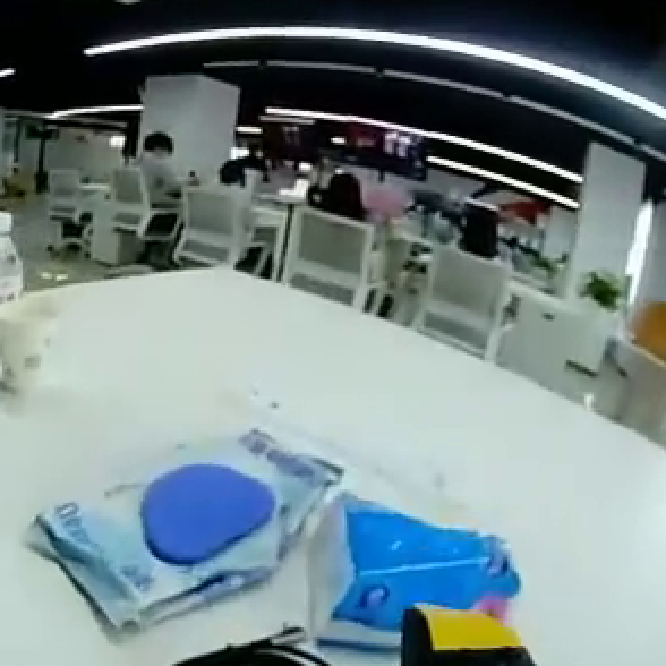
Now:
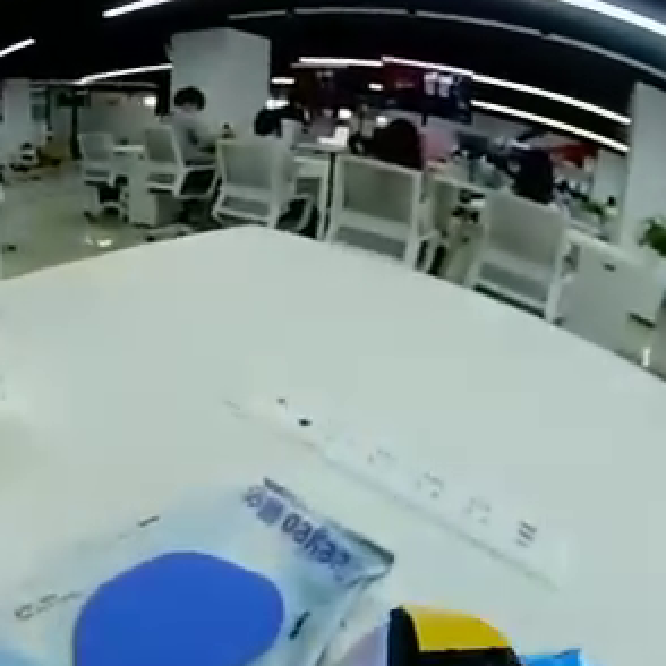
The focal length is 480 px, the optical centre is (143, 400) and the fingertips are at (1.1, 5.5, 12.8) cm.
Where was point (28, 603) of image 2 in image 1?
[110, 488]
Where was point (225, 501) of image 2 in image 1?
[228, 440]
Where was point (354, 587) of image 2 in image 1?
[318, 488]
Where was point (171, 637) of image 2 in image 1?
[205, 509]
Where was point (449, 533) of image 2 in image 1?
[383, 473]
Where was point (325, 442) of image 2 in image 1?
[290, 417]
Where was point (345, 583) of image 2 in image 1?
[312, 485]
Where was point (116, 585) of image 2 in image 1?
[165, 480]
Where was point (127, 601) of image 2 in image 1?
[175, 488]
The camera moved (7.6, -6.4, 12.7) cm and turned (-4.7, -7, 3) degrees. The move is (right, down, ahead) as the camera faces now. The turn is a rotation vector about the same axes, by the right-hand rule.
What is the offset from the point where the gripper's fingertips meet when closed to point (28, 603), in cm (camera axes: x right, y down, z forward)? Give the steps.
Same point in image 1: (110, 488)
Lens distortion: too large to triangulate
Depth ≈ 21.9 cm
Right of the camera ≈ -5.7 cm
Down from the camera ≈ 10.1 cm
From the fingertips = (right, down, depth) - fingertips = (-5.7, 10.1, 21.9) - (1.1, 5.5, 12.8) = (-6.8, 4.6, 9.1) cm
Is that point where the fingertips would close? no
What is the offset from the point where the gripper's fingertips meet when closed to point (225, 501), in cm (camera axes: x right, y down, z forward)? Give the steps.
Same point in image 1: (228, 440)
Lens distortion: small
With the camera's turn undone = (228, 440) rotated by (4.7, 7, -3) degrees = (291, 395)
Shift in y = 395 - 501 = -106 px
Pixels from centre = 395 - 400 = -5 px
Depth = (focal length × move down - pixels from centre × move ahead) / shift = (480 × (-6.4) - (-5) × 12.7) / (-106) = (-3072 - (-63.5)) / (-106) = -3008.5 / (-106) = 28.4 cm
Right of the camera ≈ 5.0 cm
Down from the camera ≈ 6.2 cm
From the fingertips = (right, down, depth) - fingertips = (5.0, 6.2, 28.4) - (1.1, 5.5, 12.8) = (3.9, 0.7, 15.6) cm
Is that point where the fingertips would close? no
